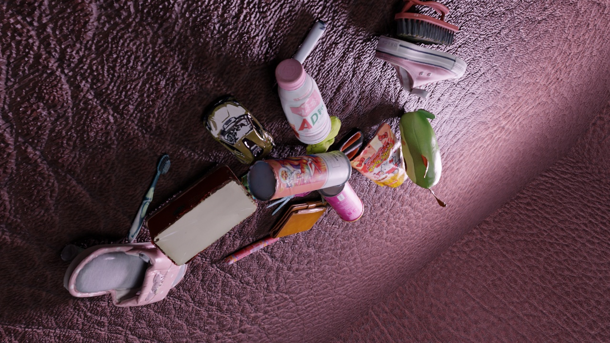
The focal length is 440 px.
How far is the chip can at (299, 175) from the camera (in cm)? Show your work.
Edges: (248, 182), (351, 168)
Physical span across the view ≈ 19.0 cm
Span in the image = √((351 − 248)² + (182 − 168)²) = 104 px
Depth = focal length × physical span ÷ span in the image = 440 × 19.0 ÷ 104 = 80.4 cm
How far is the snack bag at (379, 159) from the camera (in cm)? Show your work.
Edges: (388, 124), (352, 167)
Physical span across the view ≈ 13.8 cm
Span in the image = √((388 − 352)² + (167 − 124)²) = 56 px
Depth = focal length × physical span ÷ span in the image = 440 × 13.8 ÷ 56 = 108.4 cm
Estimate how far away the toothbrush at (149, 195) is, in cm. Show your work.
Edges: (168, 154), (130, 242)
Physical span across the view ≈ 15.0 cm
Span in the image = √((168 − 130)² + (242 − 154)²) = 96 px
Depth = focal length × physical span ÷ span in the image = 440 × 15.0 ÷ 96 = 68.8 cm
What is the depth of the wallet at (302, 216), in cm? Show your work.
Edges: (269, 235), (326, 202)
Physical span across the view ≈ 15.6 cm
Span in the image = √((326 − 269)² + (235 − 202)²) = 66 px
Depth = focal length × physical span ÷ span in the image = 440 × 15.6 ÷ 66 = 104.0 cm
